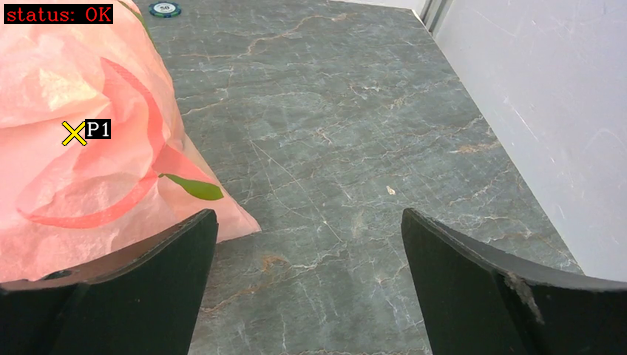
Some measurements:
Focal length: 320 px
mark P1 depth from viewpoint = 4 in
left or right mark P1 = Left
